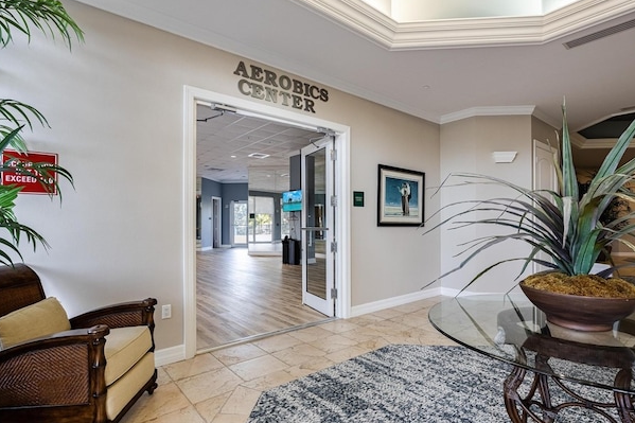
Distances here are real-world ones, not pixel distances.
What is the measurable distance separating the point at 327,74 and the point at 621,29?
2664 mm

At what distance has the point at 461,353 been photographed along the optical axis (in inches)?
113

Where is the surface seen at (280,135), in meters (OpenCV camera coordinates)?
(-0.72, -1.49, 6.54)

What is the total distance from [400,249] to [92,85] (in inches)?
150

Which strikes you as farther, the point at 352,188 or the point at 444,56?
the point at 352,188

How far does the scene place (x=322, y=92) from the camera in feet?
12.5

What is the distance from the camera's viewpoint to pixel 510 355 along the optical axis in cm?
132

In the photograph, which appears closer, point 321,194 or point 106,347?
point 106,347

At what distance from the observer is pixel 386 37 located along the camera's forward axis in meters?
3.07

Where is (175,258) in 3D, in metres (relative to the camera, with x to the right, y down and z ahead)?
(-1.19, 0.39, 2.79)

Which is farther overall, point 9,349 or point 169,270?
point 169,270

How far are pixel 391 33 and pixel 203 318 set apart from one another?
3.72m

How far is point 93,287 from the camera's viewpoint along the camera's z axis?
2.43 m

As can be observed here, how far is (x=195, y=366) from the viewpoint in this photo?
2687 millimetres

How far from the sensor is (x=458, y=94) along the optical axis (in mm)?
4280

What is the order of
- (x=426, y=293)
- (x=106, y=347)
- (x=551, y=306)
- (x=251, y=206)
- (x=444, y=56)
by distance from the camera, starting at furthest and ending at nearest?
(x=251, y=206) → (x=426, y=293) → (x=444, y=56) → (x=106, y=347) → (x=551, y=306)

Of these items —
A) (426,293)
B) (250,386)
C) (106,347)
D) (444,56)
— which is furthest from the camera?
(426,293)

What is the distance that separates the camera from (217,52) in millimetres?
3064

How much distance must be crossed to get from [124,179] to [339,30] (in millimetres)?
2155

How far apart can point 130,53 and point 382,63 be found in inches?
90.8

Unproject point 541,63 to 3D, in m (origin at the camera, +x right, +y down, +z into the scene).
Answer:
(2.31, -1.53, 3.40)

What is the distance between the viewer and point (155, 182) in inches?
107

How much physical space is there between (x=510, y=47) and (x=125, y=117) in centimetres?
343
